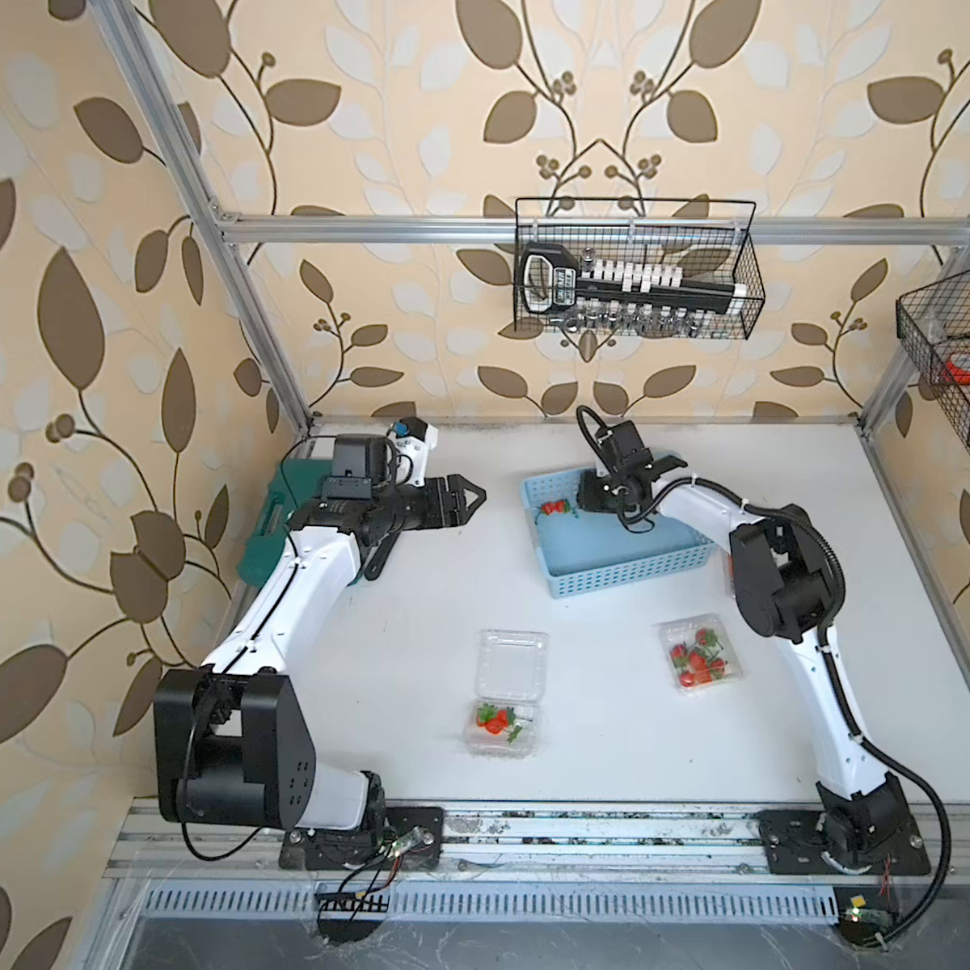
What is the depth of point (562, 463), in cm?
106.4
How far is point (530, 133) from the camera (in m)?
0.852
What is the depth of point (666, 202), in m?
0.926
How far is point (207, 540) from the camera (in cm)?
95.7
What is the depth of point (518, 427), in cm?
123.3
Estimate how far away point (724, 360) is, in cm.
115.8
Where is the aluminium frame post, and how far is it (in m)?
(123, 21), 0.733 m
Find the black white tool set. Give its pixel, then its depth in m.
(554, 284), 0.862 m
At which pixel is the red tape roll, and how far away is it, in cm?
(964, 369), 82.8 cm
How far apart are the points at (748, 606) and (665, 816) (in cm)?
33.3
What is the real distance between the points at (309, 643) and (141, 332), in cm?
56.8
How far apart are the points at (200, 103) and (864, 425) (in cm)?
129.0
